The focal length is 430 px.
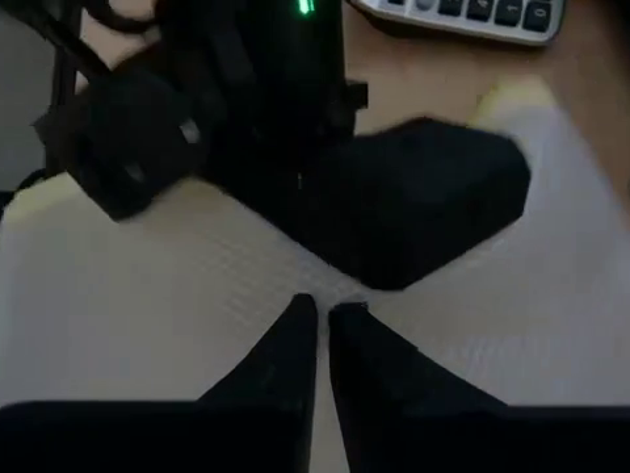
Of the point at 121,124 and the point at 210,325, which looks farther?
the point at 210,325

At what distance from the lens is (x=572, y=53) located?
0.277 m

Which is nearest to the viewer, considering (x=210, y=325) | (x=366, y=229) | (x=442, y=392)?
(x=442, y=392)

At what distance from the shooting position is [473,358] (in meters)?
0.243

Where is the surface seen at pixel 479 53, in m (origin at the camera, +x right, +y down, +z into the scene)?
(0.106, -0.118, 0.285)

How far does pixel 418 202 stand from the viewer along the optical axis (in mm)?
96

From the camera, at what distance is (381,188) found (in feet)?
0.322

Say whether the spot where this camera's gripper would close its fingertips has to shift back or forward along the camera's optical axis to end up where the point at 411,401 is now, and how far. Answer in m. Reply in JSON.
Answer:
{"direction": "back", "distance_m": 0.051}

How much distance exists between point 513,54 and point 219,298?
9.42 inches

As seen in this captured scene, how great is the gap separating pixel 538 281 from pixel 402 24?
0.615 ft

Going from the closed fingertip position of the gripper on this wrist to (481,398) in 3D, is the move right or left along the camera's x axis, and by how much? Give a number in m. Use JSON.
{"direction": "right", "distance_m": 0.022}

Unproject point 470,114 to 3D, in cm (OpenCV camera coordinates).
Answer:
(9.7, -7.6, 27.7)

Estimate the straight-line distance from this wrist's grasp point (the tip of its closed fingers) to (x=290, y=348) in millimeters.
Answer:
37

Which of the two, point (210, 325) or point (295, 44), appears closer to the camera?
point (295, 44)

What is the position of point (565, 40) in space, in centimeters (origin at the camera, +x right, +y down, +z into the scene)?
(15.6, -12.3, 28.0)

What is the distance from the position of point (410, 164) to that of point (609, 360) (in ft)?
0.681

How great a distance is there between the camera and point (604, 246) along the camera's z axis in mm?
250

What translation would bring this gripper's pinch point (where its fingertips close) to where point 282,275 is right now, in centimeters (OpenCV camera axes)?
(-1.9, 0.3, 12.9)

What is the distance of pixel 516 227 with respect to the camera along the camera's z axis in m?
0.257

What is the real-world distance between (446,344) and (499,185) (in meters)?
0.160

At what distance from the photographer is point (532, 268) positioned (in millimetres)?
251

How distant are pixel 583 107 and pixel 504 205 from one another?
20.7 cm

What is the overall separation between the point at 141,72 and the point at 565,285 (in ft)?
0.785

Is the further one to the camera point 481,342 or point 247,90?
point 481,342

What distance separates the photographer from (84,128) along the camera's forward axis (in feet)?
0.373

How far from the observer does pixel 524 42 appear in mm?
277

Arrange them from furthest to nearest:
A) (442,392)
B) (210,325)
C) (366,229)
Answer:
(210,325), (366,229), (442,392)
